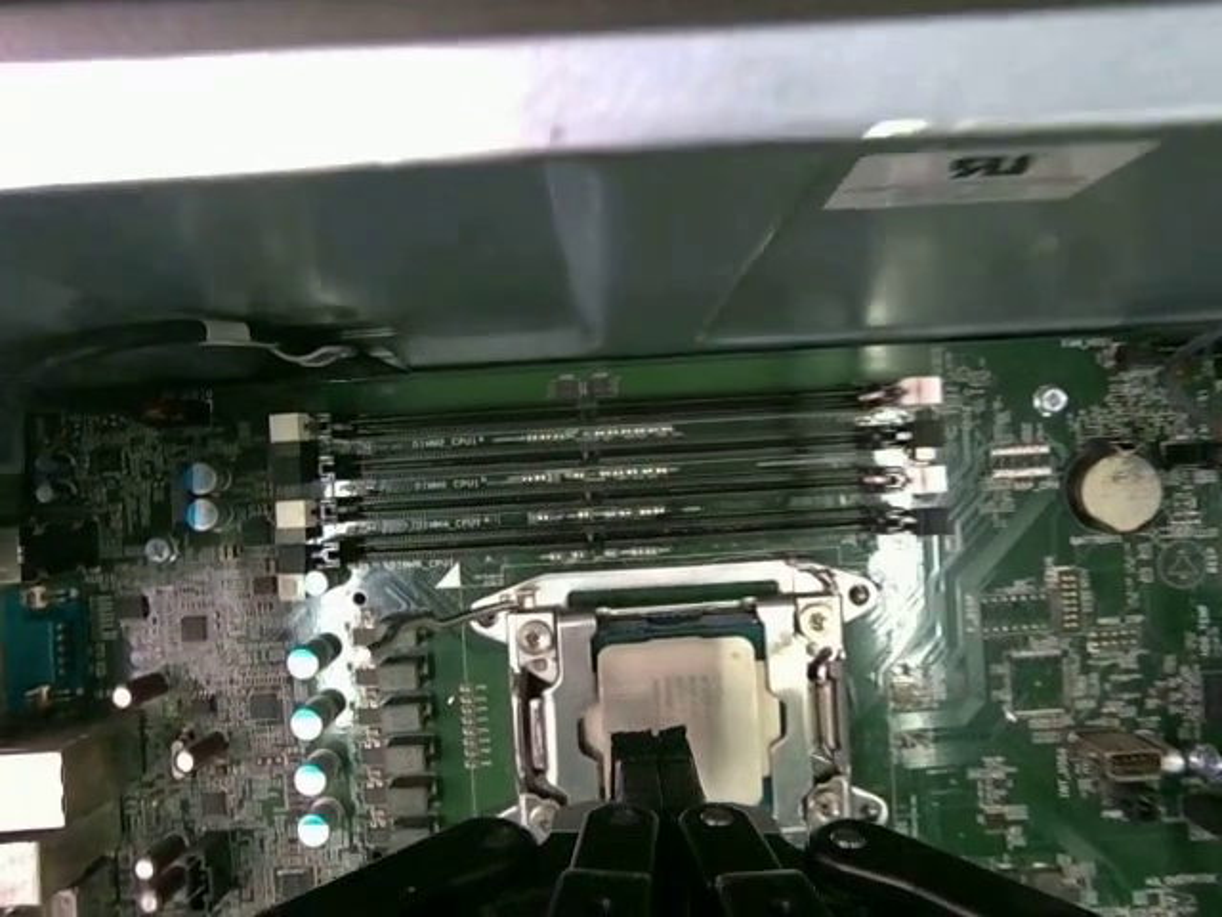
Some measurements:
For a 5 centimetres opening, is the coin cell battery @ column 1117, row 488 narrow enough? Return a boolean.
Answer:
True
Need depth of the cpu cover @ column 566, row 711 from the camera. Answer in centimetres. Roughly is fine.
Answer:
18 centimetres
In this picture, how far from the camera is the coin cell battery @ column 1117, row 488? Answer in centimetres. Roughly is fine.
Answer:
19 centimetres
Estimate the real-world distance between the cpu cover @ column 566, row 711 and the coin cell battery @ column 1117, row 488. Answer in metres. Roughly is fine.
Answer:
0.15 metres
